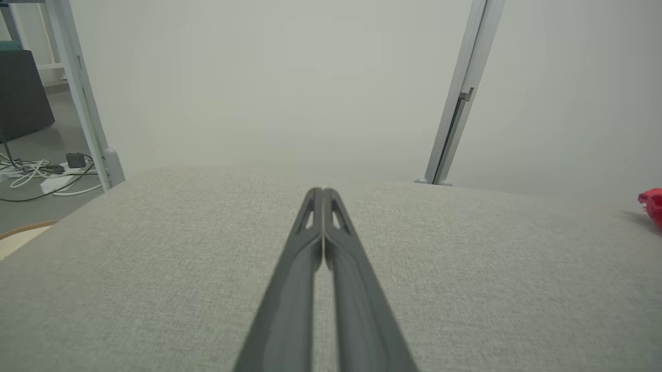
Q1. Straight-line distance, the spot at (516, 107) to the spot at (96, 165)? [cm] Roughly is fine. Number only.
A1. 132

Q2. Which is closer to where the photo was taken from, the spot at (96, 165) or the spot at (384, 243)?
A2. spot at (384, 243)

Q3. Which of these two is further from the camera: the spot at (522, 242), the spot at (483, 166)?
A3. spot at (483, 166)

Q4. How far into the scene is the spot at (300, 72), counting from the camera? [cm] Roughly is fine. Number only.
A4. 65

